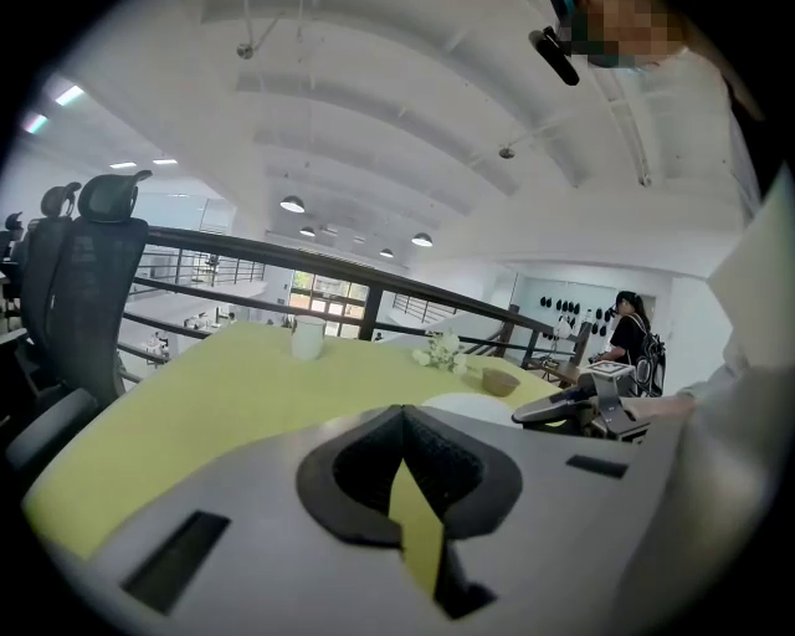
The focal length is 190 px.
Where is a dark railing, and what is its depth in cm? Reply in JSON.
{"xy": [338, 270], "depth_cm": 68.6}
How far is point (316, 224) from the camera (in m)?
5.477
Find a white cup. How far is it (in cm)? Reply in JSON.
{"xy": [311, 329], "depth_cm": 38.1}
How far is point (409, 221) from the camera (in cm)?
522.7
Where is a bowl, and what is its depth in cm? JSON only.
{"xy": [498, 383], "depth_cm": 45.2}
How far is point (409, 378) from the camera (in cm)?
45.6
